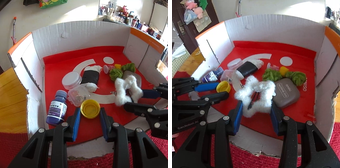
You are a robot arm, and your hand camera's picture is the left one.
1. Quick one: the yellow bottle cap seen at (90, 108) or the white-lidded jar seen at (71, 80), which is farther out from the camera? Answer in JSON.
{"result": "white-lidded jar"}
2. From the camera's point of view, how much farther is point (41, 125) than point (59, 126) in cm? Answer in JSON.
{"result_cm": 3.0}
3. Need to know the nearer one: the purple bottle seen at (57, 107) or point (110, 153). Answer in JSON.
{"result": "point (110, 153)"}
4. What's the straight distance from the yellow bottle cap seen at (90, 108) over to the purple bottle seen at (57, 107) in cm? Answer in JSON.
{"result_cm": 5.3}
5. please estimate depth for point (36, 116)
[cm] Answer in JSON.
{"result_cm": 10.0}
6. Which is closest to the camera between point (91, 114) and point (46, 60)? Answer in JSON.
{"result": "point (91, 114)"}
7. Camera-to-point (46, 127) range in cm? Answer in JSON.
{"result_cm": 10.9}
